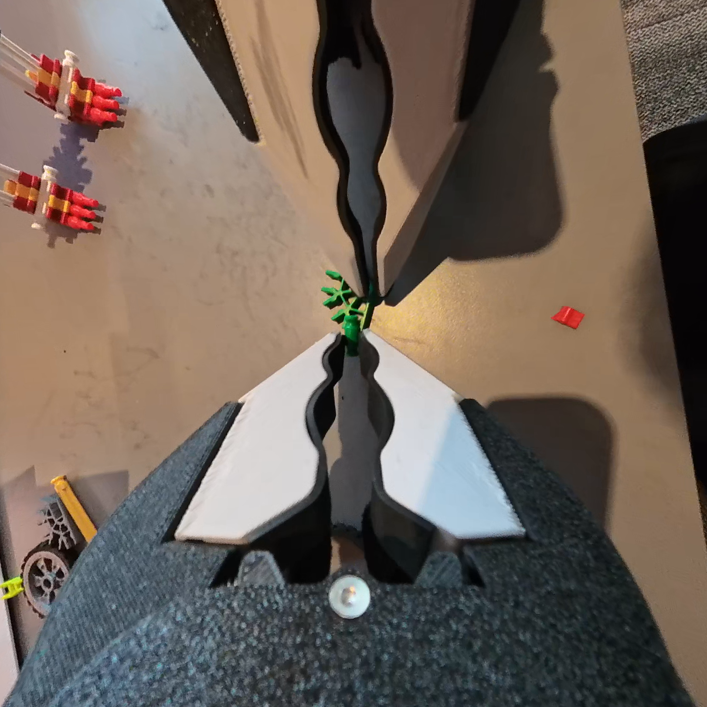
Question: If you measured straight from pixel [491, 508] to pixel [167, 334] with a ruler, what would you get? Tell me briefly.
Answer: The distance is about 18.0 cm.

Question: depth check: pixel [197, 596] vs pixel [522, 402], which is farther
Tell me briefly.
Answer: Pixel [522, 402], I'd say.

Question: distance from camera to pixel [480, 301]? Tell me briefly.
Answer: 14.7 cm from the camera.

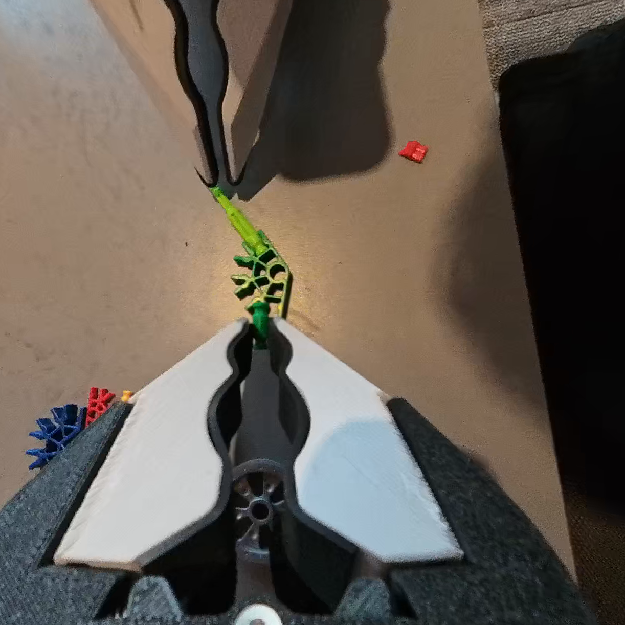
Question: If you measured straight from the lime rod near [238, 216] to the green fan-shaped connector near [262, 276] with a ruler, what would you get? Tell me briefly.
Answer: The distance is about 2.7 cm.

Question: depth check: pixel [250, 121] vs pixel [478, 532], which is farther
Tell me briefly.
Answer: Pixel [250, 121], I'd say.

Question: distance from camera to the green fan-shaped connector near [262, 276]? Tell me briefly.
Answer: 16.7 cm from the camera.

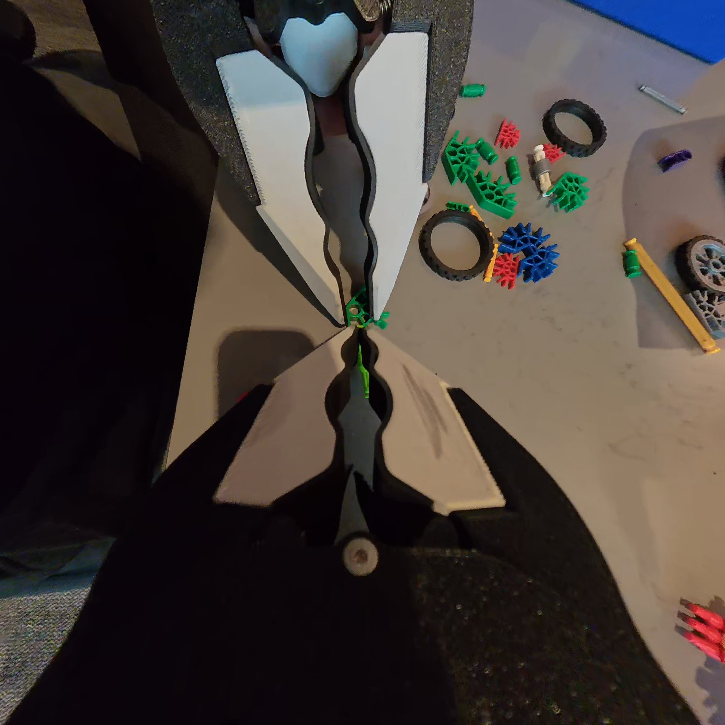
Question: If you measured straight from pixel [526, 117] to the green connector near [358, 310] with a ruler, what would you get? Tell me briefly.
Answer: The distance is about 19.7 cm.

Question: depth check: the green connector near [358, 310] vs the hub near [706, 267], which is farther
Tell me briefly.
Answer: The hub, I'd say.

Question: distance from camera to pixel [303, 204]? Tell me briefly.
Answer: 11.6 cm from the camera.

